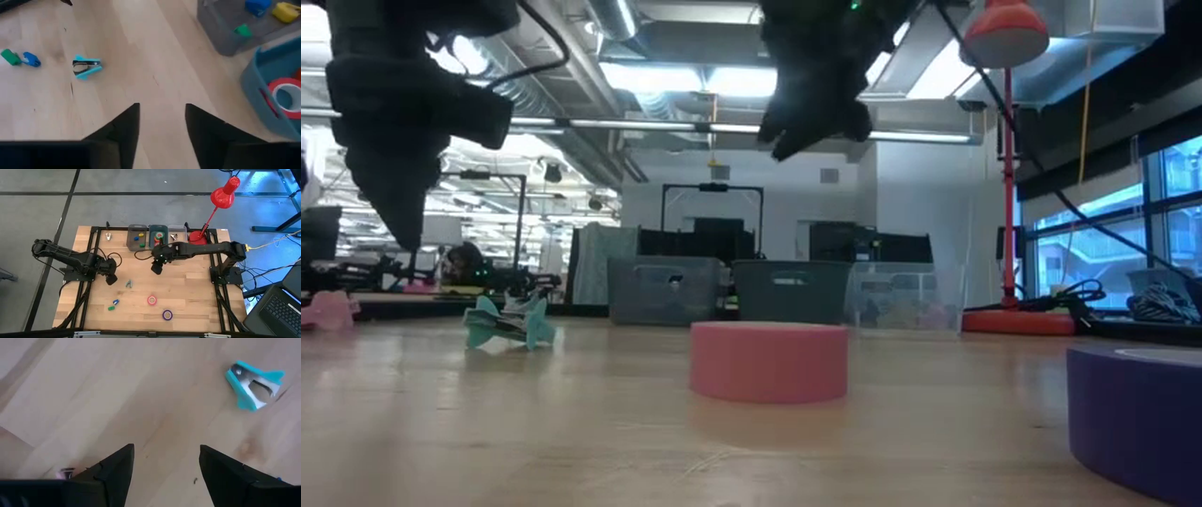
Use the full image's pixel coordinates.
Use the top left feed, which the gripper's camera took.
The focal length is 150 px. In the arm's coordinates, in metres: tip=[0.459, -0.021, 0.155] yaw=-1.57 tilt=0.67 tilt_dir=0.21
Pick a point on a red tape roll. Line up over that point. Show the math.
Red tape roll: pixel (285, 95)
Going straight down, the gripper lands at: (171, 122)
Gap right in the image ≈ 0.186 m
Gap up in the image ≈ 0.041 m
Image right, in the arm's axes = (cos(yaw), sin(yaw)) = (cos(-1.57), sin(-1.57)) = (0.001, -1.000)
Image up, in the arm's axes = (-sin(yaw), cos(yaw)) = (1.000, 0.001)
Move = gap right · image right + gap up · image up = 0.186 · (0.001, -1.000) + 0.041 · (1.000, 0.001) = (0.041, -0.186) m
Goal = tip + move = (0.459, -0.021) + (0.041, -0.186) = (0.500, -0.207) m
Distance to move = √(0.041² + (-0.186)²) = 0.190 m
Lined up already (within 0.02 m)? 0.190 ≥ 0.02, so no
